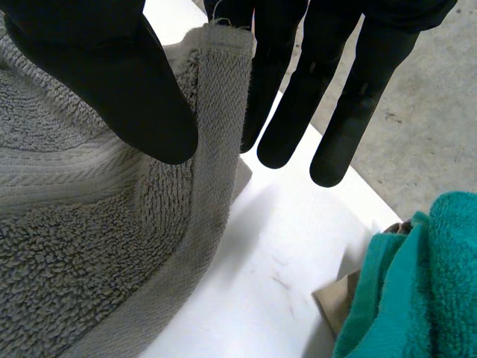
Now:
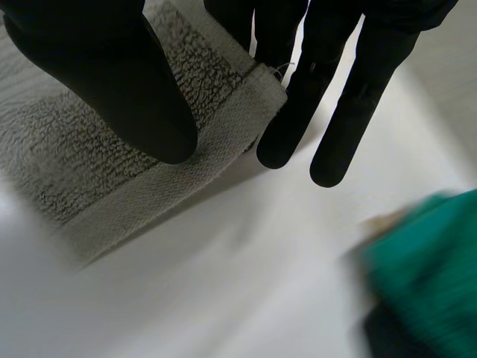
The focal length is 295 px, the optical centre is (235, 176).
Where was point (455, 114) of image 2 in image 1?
[362, 139]
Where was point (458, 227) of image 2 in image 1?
[434, 275]
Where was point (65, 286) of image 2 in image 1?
out of view
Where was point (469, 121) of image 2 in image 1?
[376, 144]
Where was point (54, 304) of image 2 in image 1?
out of view
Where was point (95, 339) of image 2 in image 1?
out of view
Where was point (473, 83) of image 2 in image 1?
hidden
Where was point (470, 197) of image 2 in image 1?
[422, 228]
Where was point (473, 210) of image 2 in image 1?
[438, 247]
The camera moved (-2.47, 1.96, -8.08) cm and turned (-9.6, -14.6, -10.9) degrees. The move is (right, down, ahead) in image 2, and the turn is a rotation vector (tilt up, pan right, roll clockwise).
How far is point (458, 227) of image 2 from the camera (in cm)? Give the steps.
Same point in image 1: (434, 275)
Lens distortion: small
With the camera's turn undone = (434, 275) rotated by (9.6, 14.6, 10.9) degrees = (527, 287)
Parallax in x = 527 - 458 = 69 px
Pixels from centre = 527 - 235 = 292 px
Depth = (focal length * move right - pixels from centre * move ahead) / parallax = (295 * (-2.47) - 292 * (-8.08)) / 69 = (-728.65 - (-2359.36)) / 69 = 1630.71 / 69 = 23.6 cm
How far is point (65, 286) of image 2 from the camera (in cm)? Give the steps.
Same point in image 1: out of view, so can't triangulate
Depth by eye: about 17.7 cm
